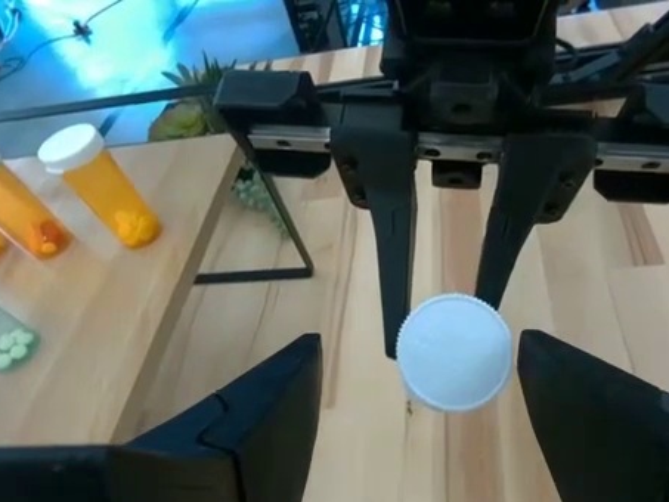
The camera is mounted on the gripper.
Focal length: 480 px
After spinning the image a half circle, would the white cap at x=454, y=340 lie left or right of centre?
left
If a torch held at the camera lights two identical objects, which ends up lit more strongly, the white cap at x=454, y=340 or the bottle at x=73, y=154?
the white cap
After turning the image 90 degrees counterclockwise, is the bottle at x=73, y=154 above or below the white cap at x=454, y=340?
below
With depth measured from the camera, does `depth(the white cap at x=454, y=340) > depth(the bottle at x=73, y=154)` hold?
no
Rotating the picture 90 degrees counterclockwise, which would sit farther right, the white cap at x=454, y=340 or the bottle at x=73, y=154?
the white cap
